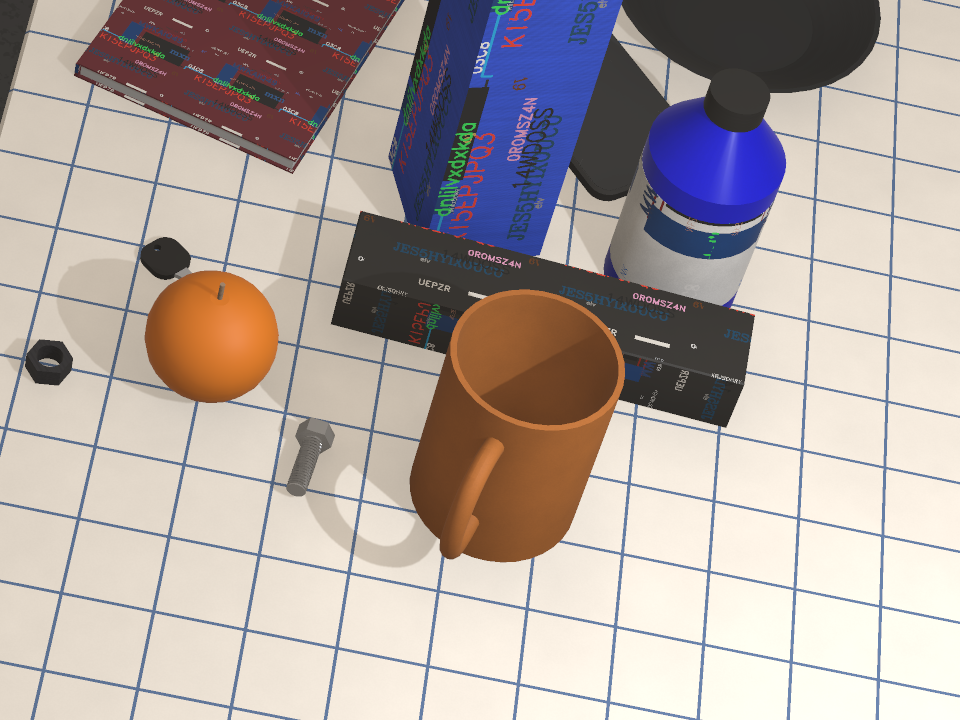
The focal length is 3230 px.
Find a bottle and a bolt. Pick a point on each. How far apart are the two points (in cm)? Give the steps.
Bottle: pixel (701, 193), depth ~ 156.5 cm
Bolt: pixel (311, 445), depth ~ 153.7 cm
Difference in the image plane ~ 22.3 cm
Depth difference = 156.5 - 153.7 = 2.8 cm
Total distance = sqrt(difference in the image plane**2 + depth difference**2) = sqrt(22.3**2 + 2.8**2) = 22.5 cm
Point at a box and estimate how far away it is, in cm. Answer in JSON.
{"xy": [456, 272], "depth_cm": 159.0}
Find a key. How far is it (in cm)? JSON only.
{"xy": [166, 259], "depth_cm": 160.2}
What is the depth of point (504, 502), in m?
1.494
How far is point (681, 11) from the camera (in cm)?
178.3
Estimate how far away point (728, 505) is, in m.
1.580
